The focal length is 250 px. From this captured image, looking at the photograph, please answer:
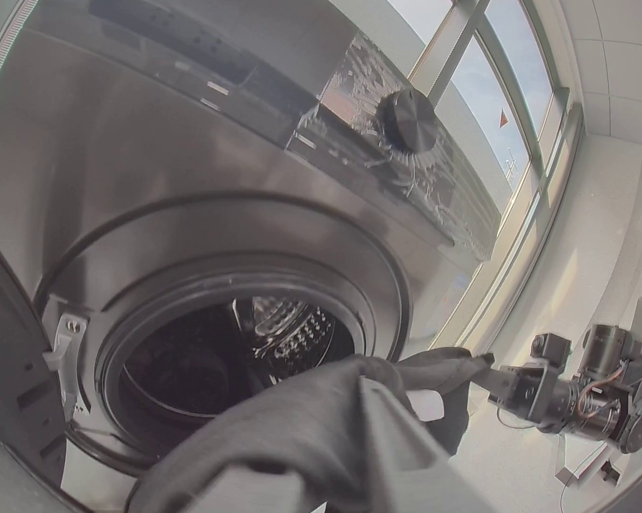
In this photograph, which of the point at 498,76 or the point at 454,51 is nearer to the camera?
the point at 454,51

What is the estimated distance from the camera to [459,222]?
0.27m

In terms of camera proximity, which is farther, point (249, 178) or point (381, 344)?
point (381, 344)

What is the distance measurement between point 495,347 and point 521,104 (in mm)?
2055

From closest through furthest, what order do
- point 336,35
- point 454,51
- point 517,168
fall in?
point 336,35 < point 454,51 < point 517,168

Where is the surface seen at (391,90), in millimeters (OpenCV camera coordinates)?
(57, -138, 172)

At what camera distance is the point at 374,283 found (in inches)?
10.34

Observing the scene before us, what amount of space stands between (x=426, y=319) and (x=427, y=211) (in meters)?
0.18

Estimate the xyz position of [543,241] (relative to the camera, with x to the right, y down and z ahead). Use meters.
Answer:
(1.999, -0.125, 1.696)

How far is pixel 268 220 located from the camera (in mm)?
179

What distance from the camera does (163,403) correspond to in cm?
28.8

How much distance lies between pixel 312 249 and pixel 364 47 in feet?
0.56

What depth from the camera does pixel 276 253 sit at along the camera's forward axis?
0.20 metres

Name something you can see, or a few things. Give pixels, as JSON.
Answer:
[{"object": "perforated drum", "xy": [289, 329]}]

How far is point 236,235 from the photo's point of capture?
0.17 m

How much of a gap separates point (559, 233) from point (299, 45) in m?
2.70

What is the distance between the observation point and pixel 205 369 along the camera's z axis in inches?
14.28

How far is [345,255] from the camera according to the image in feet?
0.75
